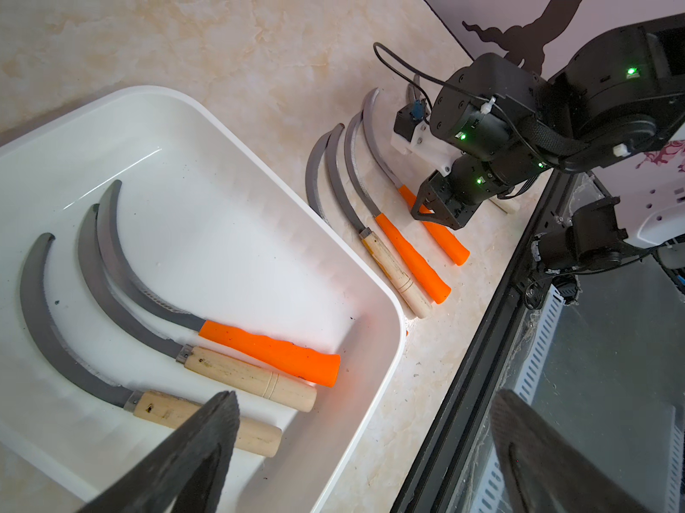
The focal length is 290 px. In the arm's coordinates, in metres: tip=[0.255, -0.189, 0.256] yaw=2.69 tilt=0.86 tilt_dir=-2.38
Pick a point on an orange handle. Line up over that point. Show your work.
Orange handle: at (302, 362)
Where the gripper would land: (278, 366)
Error right in the picture: about 0.025 m
Error up in the picture: about 0.004 m
Picture right, in the arm's axes = (cos(yaw), sin(yaw)) = (cos(2.69), sin(2.69)) = (-0.900, 0.436)
Picture up, in the arm's axes = (-sin(yaw), cos(yaw)) = (-0.436, -0.900)
Move = error right * picture right + error up * picture up = 0.025 * (-0.900, 0.436) + 0.004 * (-0.436, -0.900) = (-0.024, 0.007) m
Goal = tip + move = (0.255, -0.189) + (-0.024, 0.007) = (0.231, -0.182) m
Length of the move = sqrt((-0.024)^2 + 0.007^2) = 0.025 m
Lined up already (within 0.02 m)? 0.025 >= 0.02, so no
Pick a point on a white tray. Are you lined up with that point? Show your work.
White tray: at (231, 248)
Where the gripper would land: (278, 366)
Error right in the picture: about -0.059 m
Error up in the picture: about 0.116 m
Picture right, in the arm's axes = (cos(yaw), sin(yaw)) = (cos(2.69), sin(2.69)) = (-0.900, 0.436)
Picture up, in the arm's axes = (-sin(yaw), cos(yaw)) = (-0.436, -0.900)
Move = error right * picture right + error up * picture up = -0.059 * (-0.900, 0.436) + 0.116 * (-0.436, -0.900) = (0.003, -0.130) m
Goal = tip + move = (0.255, -0.189) + (0.003, -0.130) = (0.258, -0.319) m
Length of the move = sqrt(0.003^2 + (-0.130)^2) = 0.130 m
Lined up (within 0.02 m)? 0.130 >= 0.02, so no
